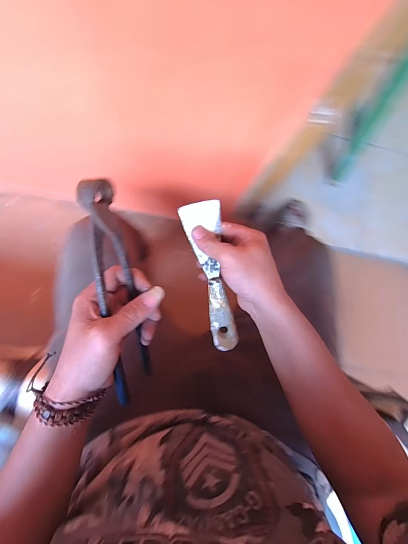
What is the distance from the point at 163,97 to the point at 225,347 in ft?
3.00

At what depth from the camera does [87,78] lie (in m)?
0.88

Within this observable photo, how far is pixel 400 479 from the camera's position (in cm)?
25.6

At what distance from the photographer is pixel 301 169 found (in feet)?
3.31

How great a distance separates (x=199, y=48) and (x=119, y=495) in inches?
43.30

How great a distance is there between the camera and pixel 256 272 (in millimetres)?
265

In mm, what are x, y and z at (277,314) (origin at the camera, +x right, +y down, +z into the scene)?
(73, 42, 265)

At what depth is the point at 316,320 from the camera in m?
0.42

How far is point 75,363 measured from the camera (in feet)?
0.73

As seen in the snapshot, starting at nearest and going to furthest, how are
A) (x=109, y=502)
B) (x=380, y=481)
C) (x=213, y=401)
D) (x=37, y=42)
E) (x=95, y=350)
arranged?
(x=95, y=350) < (x=380, y=481) < (x=109, y=502) < (x=213, y=401) < (x=37, y=42)

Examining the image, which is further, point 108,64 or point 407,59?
point 108,64

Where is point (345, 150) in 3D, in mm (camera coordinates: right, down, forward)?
(422, -360, 802)

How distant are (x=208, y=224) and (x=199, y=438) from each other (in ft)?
0.79

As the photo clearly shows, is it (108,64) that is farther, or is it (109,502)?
(108,64)

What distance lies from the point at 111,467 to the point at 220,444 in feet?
0.42

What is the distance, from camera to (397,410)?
54.7 centimetres

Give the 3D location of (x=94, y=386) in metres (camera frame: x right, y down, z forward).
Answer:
(-0.097, 0.101, 0.238)

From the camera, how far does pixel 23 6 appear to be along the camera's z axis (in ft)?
2.70

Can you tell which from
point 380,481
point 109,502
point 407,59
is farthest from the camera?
point 407,59

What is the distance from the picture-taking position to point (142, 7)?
87.5cm

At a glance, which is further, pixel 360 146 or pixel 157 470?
pixel 360 146

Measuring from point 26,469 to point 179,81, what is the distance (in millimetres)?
1039

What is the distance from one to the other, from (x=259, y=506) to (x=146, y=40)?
1146mm
